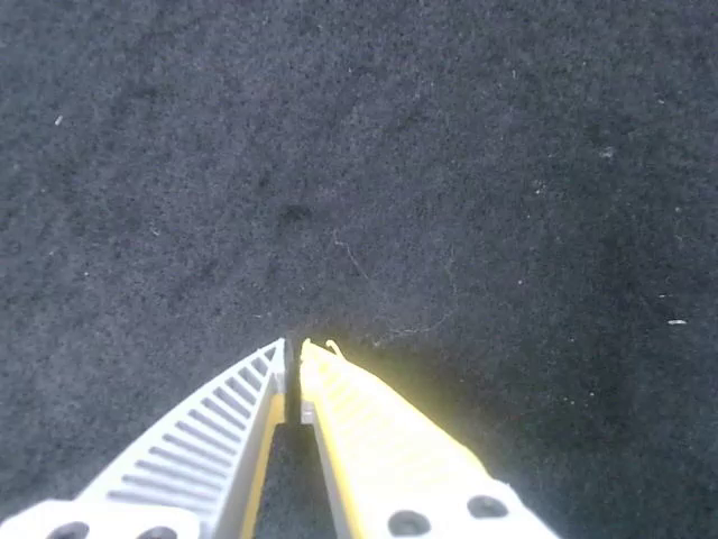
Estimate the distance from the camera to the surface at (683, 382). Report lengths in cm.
approximately 14.2 centimetres

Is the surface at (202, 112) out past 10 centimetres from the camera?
yep

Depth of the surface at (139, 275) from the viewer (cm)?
approximately 14.7 centimetres

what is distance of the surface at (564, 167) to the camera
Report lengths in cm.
approximately 14.7 centimetres

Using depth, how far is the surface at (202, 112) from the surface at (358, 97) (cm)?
approximately 4.6 centimetres

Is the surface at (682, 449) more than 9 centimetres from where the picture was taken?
yep

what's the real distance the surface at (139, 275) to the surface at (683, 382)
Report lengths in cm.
approximately 15.6 centimetres

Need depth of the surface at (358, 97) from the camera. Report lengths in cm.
approximately 15.0 centimetres

